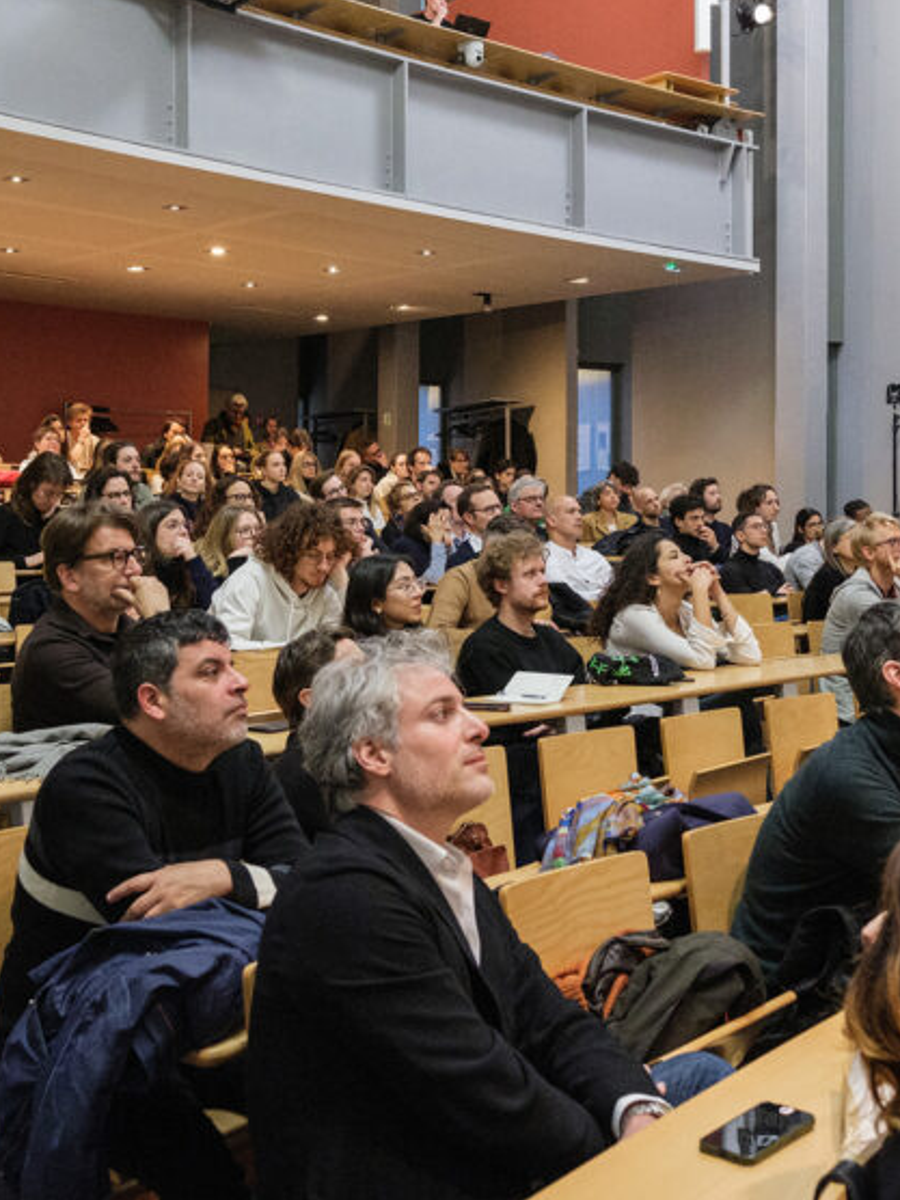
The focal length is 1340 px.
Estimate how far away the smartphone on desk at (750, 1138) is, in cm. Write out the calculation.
Endpoints: (699, 1148), (814, 1118)
True size ≈ 14.0 cm
Size in pixels = √((814 - 699)² + (1148 - 1118)²) = 119 px
Depth = focal length · true size / size in pixels = 1340 · 14.0 / 119 = 157.6 cm
